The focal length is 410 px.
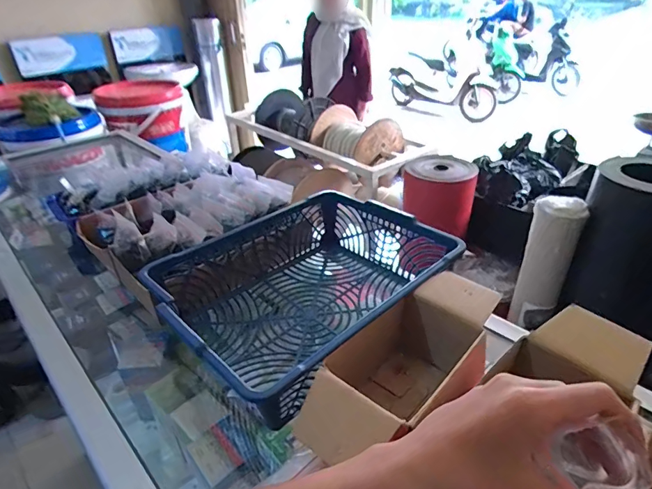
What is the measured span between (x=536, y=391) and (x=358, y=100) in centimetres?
277.2

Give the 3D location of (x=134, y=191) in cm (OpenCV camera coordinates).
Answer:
(-32.4, -9.0, 69.4)

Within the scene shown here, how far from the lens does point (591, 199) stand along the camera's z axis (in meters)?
1.064

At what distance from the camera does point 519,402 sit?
8.58 inches

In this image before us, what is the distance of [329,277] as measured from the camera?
1.825ft

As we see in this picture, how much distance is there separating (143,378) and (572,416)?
0.553 m

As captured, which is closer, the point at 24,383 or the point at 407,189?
the point at 407,189

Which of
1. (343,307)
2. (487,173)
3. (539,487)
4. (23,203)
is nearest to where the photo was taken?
(539,487)

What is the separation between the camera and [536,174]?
167.8 cm

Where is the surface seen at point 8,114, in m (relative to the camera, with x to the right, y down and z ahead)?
(-1.221, -0.499, 1.578)

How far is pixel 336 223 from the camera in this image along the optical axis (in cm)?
60.2

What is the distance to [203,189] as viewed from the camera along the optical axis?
0.647 m

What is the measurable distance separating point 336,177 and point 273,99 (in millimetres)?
559

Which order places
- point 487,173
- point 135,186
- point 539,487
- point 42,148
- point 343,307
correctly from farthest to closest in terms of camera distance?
point 487,173 > point 42,148 > point 135,186 > point 343,307 > point 539,487

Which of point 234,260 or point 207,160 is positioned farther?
point 207,160

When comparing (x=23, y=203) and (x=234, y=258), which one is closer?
(x=234, y=258)

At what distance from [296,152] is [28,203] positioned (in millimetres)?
1044

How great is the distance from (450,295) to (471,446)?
0.187 metres

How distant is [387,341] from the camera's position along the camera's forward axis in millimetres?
416

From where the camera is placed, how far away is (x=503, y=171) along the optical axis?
155.9cm

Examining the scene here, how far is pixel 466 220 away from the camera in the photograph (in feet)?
4.956

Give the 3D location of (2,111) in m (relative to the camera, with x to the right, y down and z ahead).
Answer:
(-1.259, -0.519, 1.599)

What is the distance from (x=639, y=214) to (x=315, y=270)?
0.916 metres
